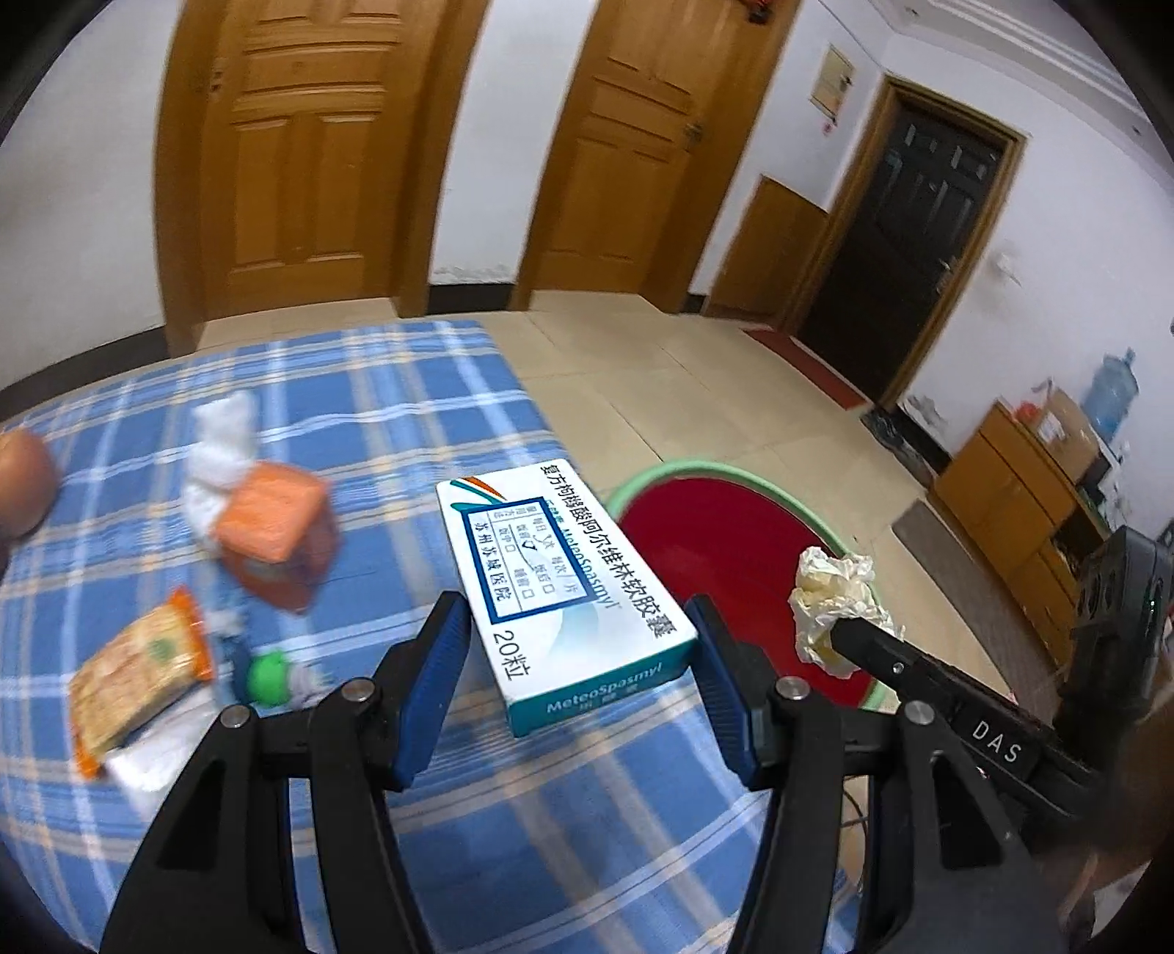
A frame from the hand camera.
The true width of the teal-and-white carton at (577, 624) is 5cm.
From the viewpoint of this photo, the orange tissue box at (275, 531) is 15cm away.
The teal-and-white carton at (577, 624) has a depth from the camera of 10cm.
